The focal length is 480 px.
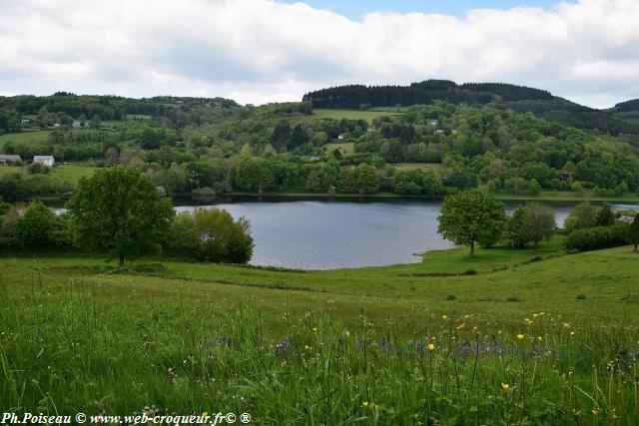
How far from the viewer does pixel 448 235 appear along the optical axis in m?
75.9

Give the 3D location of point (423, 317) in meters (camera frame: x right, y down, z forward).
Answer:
(3.70, 3.72, 17.03)

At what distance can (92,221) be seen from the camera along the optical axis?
49000 millimetres

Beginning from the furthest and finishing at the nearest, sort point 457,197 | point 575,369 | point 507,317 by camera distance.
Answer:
point 457,197, point 507,317, point 575,369

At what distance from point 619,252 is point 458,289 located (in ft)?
102

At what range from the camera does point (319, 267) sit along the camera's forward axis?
71125 millimetres

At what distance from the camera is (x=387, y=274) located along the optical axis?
2276 inches

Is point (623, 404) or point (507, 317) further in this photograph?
point (507, 317)

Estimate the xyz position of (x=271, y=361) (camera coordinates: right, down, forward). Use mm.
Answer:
(-541, 1663, 5367)

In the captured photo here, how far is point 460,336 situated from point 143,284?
22.6 meters

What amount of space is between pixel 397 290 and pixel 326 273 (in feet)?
50.4

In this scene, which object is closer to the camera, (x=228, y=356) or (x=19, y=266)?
(x=228, y=356)

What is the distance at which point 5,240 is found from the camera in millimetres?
61812

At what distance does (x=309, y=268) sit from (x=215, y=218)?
15.2m

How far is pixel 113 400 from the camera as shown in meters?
4.14

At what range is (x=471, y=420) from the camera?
3936mm

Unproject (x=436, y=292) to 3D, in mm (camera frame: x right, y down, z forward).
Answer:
(9878, 6725, 40438)

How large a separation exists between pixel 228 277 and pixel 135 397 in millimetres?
38803

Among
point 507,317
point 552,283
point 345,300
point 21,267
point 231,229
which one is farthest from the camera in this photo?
point 231,229

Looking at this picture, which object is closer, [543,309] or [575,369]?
[575,369]

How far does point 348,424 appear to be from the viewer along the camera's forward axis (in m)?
3.90

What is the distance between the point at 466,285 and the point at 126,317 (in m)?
39.9

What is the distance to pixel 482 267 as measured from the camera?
65312mm
